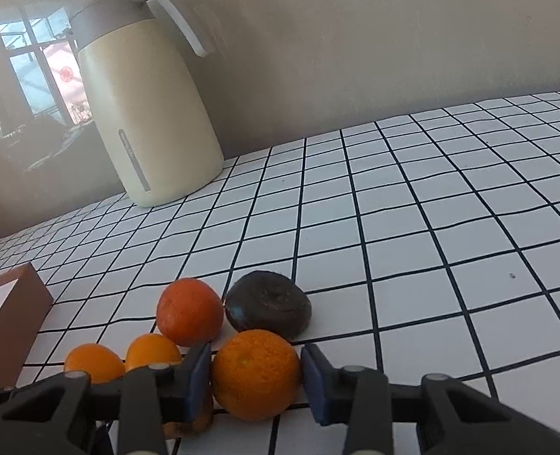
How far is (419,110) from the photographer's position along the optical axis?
0.488m

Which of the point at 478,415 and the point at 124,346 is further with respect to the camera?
the point at 124,346

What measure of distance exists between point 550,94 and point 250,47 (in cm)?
41.8

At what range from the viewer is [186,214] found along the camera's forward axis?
39.8cm

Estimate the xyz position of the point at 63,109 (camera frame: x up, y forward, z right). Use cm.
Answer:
(20.1, 53.8, -34.9)

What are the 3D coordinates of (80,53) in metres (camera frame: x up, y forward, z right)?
(0.210, 0.375, -0.228)

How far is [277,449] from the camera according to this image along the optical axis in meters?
0.138

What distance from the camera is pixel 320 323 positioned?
0.200m

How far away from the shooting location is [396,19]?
17.09 inches

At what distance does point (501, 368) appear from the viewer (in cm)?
13.7

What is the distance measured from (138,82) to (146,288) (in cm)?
23.6

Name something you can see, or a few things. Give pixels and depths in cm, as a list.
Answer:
- table (472, 231): 22.6 cm

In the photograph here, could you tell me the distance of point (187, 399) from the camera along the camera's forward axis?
0.090 metres

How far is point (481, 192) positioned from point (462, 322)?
13.7cm

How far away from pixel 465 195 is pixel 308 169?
0.176 meters

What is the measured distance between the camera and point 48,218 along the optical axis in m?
0.644

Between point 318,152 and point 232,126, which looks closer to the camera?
point 318,152

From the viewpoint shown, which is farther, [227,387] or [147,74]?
[147,74]
